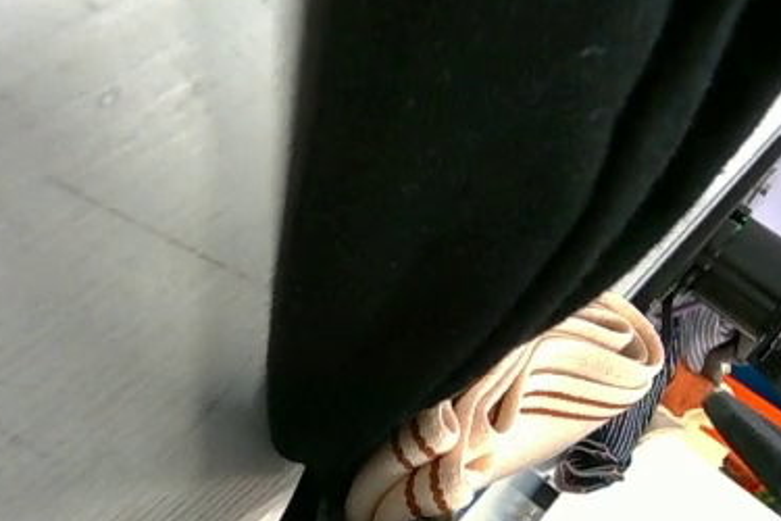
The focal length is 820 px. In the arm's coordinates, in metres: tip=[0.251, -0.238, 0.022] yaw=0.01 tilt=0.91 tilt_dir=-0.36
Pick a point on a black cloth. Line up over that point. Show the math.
Black cloth: at (546, 53)
Going straight down, the gripper lands at: (338, 438)
Error right in the picture ≈ 0.021 m
Error up in the picture ≈ 0.089 m
Picture right, in the arm's axes = (cos(yaw), sin(yaw)) = (cos(0.01), sin(0.01)) = (1.000, 0.010)
Picture up, in the arm's axes = (-sin(yaw), cos(yaw)) = (-0.010, 1.000)
Move = error right * picture right + error up * picture up = 0.021 * (1.000, 0.010) + 0.089 * (-0.010, 1.000) = (0.020, 0.089) m
New position = tip + move = (0.251, -0.238) + (0.020, 0.089) = (0.271, -0.149) m
Length of the move = sqrt(0.020^2 + 0.089^2) = 0.091 m
Already lined up (within 0.02 m)? 0.091 >= 0.02, so no
